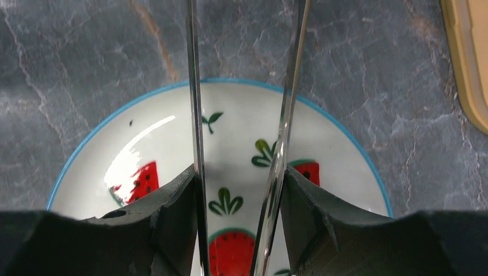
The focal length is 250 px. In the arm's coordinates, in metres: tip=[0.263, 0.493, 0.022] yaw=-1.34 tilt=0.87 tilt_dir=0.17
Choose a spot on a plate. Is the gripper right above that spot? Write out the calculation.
Plate: pixel (134, 152)
Going straight down, the gripper lands at: (239, 165)
Gap right in the picture: about -0.064 m
Gap up in the picture: about 0.008 m
Picture right, in the arm's axes = (cos(yaw), sin(yaw)) = (cos(-1.34), sin(-1.34)) = (0.229, -0.973)
Picture up, in the arm's axes = (-sin(yaw), cos(yaw)) = (0.973, 0.229)
Move = gap right * picture right + gap up * picture up = -0.064 * (0.229, -0.973) + 0.008 * (0.973, 0.229) = (-0.007, 0.064) m
Target = tip + move = (0.263, 0.493) + (-0.007, 0.064) = (0.256, 0.557) m
Length of the move = sqrt((-0.007)^2 + 0.064^2) = 0.064 m
Lined up (within 0.02 m)? 0.064 >= 0.02, so no
